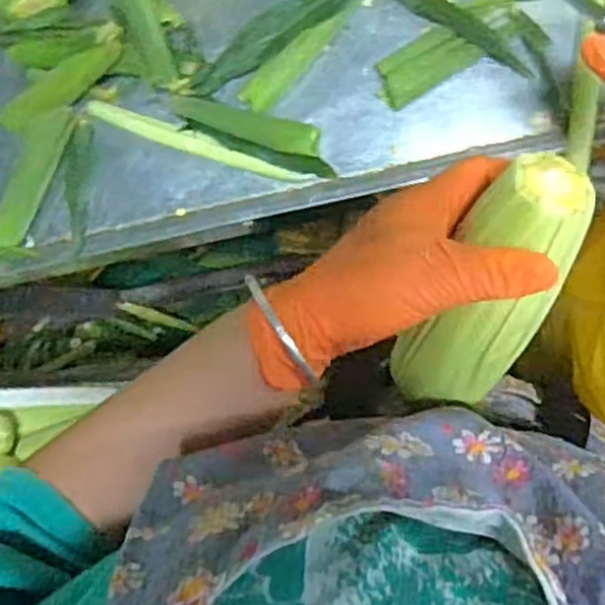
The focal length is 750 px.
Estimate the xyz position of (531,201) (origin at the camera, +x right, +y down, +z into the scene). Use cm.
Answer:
(10.3, -4.6, 32.6)

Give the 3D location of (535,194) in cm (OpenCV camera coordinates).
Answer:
(10.5, -4.9, 32.6)

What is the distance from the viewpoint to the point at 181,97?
59.3 cm

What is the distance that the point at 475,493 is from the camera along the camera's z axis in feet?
0.88

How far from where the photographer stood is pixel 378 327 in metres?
0.36

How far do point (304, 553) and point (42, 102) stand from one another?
48.5 centimetres

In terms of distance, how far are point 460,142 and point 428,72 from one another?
6.1 cm

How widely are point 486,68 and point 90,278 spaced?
92.4 cm

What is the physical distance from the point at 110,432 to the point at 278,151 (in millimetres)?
283

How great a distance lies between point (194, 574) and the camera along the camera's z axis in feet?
0.76

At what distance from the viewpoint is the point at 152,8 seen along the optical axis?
569mm

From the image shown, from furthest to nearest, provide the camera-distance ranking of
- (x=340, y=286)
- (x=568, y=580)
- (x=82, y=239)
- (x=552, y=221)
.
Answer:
(x=82, y=239)
(x=340, y=286)
(x=552, y=221)
(x=568, y=580)

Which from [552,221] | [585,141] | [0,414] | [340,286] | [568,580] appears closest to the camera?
[568,580]

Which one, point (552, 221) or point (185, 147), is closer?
point (552, 221)

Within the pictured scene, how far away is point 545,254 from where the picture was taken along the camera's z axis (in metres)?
0.33

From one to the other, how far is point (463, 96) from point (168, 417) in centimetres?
35.7

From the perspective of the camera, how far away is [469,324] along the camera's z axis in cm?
38.3

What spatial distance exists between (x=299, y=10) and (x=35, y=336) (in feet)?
3.24

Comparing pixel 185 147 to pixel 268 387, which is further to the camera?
pixel 185 147

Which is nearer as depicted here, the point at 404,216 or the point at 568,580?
the point at 568,580

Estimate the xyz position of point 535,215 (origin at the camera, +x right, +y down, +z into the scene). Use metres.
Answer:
(0.105, -0.039, 0.326)

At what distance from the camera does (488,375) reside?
1.341 feet

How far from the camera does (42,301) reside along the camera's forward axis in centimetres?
137.7
